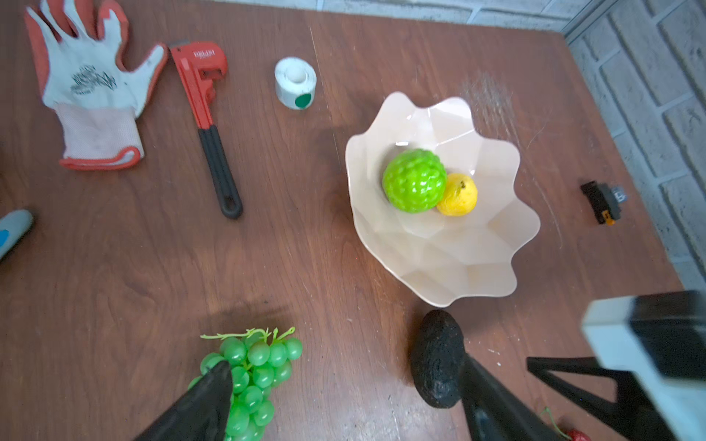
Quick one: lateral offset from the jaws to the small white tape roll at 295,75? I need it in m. 0.063 m left
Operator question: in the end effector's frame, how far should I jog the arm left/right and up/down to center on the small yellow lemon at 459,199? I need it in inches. 5.7 in right, then 0.8 in down
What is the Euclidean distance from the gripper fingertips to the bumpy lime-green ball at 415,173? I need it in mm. About 224 mm
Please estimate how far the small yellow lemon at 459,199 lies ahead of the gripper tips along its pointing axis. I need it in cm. About 23.0 cm
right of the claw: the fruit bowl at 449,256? Yes
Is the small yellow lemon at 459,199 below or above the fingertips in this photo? Above
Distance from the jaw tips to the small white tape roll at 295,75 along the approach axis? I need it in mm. About 315 mm
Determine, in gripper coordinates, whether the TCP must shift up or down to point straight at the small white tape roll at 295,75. Up
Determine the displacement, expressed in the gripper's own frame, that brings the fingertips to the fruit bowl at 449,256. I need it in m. 0.137 m right, then 0.086 m down, then 0.210 m forward
